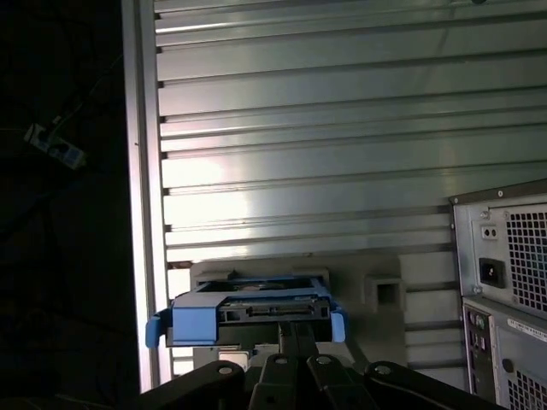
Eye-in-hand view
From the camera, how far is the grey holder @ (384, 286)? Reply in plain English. 33.1 centimetres.
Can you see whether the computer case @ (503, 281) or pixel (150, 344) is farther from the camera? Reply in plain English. That's the computer case @ (503, 281).
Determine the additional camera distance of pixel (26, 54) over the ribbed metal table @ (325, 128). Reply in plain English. 87.5 centimetres.
